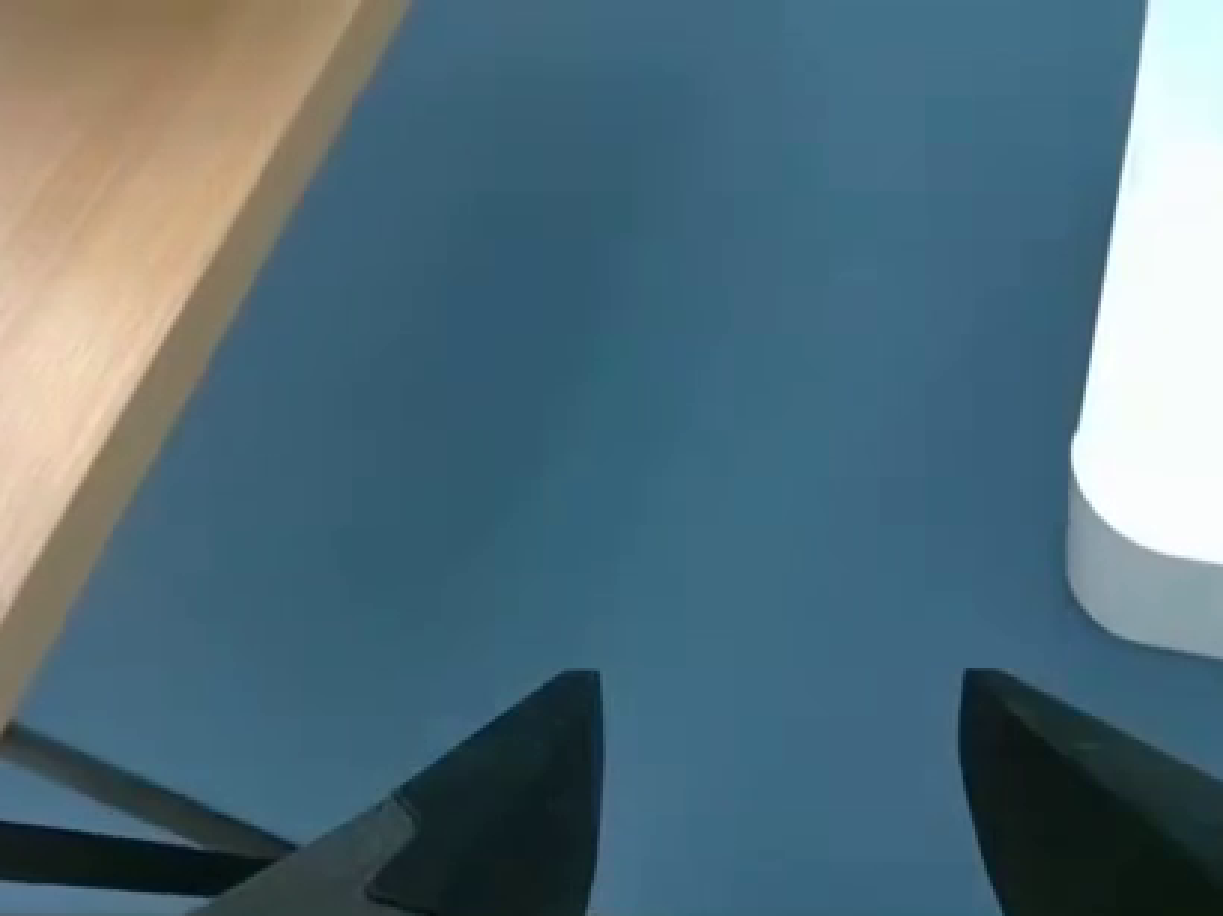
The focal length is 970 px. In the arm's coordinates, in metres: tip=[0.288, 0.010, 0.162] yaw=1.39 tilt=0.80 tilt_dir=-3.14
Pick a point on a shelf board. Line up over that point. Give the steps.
Shelf board: at (1, 389)
Where the gripper would land: (852, 874)
Gap right in the picture ~ -0.162 m
Gap up in the picture ~ 0.084 m
Picture right, in the arm's axes = (cos(yaw), sin(yaw)) = (cos(1.39), sin(1.39)) = (0.180, 0.984)
Picture up, in the arm's axes = (-sin(yaw), cos(yaw)) = (-0.984, 0.180)
Move = gap right * picture right + gap up * picture up = -0.162 * (0.180, 0.984) + 0.084 * (-0.984, 0.180) = (-0.112, -0.144) m
Target = tip + move = (0.288, 0.010) + (-0.112, -0.144) = (0.176, -0.134) m
Length of the move = sqrt((-0.112)**2 + (-0.144)**2) = 0.182 m
Already lined up (within 0.02 m)? 0.182 >= 0.02, so no
